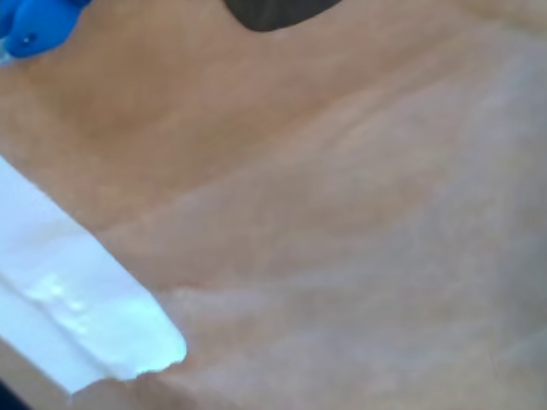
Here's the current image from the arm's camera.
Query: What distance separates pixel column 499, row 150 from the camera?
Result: 0.276 metres
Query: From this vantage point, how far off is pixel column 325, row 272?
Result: 0.302 metres
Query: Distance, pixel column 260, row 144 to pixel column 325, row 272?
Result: 0.056 metres
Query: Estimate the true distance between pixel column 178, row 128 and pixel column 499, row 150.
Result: 0.095 metres
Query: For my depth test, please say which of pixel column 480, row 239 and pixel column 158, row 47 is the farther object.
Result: pixel column 480, row 239
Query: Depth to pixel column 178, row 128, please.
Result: 0.263 metres
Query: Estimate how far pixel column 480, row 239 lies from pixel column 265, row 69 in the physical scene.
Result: 0.094 metres
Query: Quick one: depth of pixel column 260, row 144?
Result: 0.268 metres
